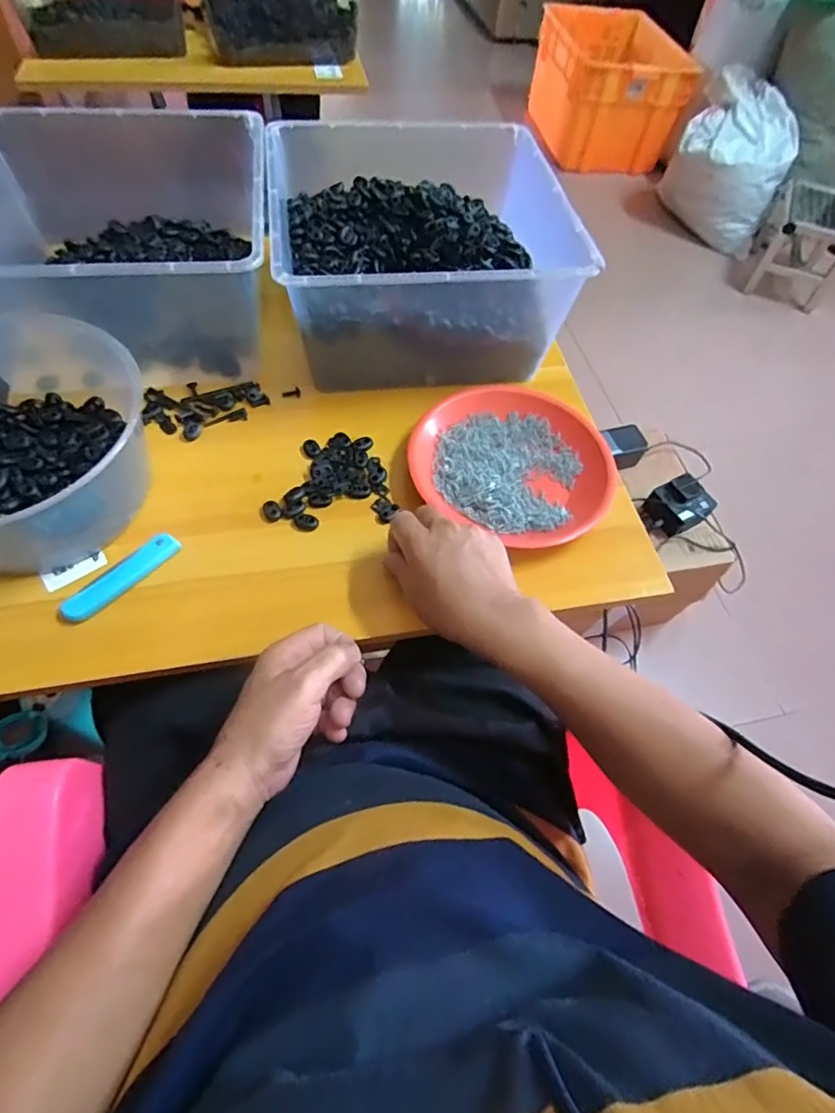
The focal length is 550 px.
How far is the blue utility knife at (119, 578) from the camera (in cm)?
45.8
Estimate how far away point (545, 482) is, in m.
0.52
